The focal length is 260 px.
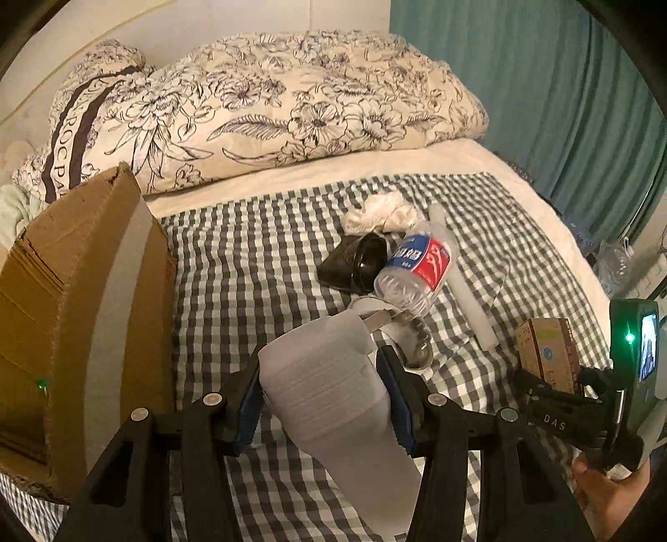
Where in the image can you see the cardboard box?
(78, 300)

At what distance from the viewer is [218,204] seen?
0.356 m

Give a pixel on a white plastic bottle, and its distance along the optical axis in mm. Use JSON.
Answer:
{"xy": [329, 388], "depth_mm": 80}

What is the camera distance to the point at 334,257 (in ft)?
0.856

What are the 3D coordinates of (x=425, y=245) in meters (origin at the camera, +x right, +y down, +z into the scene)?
(0.096, -0.038, 0.226)

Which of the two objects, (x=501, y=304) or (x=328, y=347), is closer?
(x=328, y=347)

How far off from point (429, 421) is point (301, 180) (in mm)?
393

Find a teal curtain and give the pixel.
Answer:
(563, 104)

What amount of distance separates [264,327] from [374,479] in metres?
0.183

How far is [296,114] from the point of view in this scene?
36.0 centimetres

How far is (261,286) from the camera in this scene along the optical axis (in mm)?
268

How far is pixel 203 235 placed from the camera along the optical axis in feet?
0.988

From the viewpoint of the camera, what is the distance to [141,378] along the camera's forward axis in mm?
138

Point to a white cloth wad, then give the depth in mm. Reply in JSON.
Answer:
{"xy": [382, 213], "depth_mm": 279}

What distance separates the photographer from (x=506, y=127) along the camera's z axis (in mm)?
1115

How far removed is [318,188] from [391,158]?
7.10 inches

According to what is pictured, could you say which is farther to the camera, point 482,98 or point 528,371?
point 482,98

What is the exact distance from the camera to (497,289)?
254 millimetres

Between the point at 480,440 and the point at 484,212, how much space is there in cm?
36.5

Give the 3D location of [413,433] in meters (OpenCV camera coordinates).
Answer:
(0.027, 0.044, 0.064)

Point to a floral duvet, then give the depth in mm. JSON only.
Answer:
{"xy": [266, 100], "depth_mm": 343}

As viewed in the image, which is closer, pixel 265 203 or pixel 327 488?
pixel 327 488
